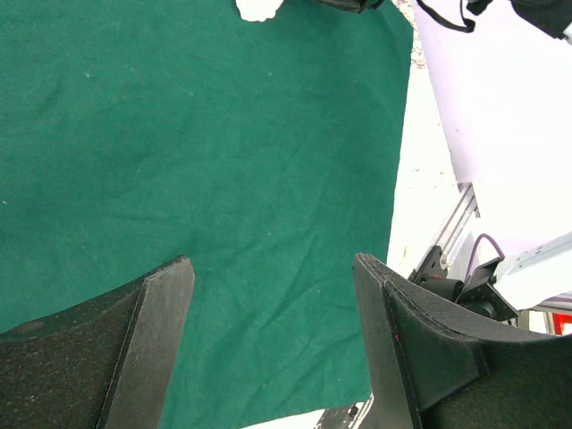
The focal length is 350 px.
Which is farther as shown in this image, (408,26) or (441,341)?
(408,26)

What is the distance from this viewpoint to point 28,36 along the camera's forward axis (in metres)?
0.22

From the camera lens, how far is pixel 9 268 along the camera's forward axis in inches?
8.46

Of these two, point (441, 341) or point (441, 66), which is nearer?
point (441, 341)

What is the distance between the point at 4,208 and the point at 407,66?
1.839 ft

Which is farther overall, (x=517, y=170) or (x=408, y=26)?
(x=517, y=170)

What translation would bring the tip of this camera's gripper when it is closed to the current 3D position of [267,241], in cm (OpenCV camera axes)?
(-1.5, 0.5, 21.2)

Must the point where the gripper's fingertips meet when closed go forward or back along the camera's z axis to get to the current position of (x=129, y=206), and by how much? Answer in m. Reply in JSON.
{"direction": "forward", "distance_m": 0.116}

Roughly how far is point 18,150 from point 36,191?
2.7 cm

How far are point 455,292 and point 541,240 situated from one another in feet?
1.16

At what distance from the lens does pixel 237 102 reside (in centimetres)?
33.5

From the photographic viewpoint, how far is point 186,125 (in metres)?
0.30

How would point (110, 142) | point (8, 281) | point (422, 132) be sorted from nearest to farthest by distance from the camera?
point (8, 281) → point (110, 142) → point (422, 132)

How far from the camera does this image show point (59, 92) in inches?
9.21

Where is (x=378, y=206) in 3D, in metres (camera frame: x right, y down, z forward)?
(0.128, -0.019, 0.503)

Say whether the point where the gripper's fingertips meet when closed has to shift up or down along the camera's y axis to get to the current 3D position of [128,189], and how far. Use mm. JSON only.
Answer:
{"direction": "up", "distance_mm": 41}

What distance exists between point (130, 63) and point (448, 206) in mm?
612

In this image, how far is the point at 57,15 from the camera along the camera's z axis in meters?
0.23

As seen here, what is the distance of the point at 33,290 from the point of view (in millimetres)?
223

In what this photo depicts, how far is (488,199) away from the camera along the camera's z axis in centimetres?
75.2

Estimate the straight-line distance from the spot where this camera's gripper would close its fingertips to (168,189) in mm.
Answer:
172

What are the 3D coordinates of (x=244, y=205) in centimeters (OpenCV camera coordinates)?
(-4.4, -1.4, 34.1)

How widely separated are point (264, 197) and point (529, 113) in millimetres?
540

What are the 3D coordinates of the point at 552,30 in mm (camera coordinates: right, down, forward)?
(234, -167, 308)

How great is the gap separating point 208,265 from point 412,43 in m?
0.51

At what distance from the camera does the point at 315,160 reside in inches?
16.21

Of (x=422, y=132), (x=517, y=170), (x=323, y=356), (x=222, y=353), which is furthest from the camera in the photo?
(x=517, y=170)
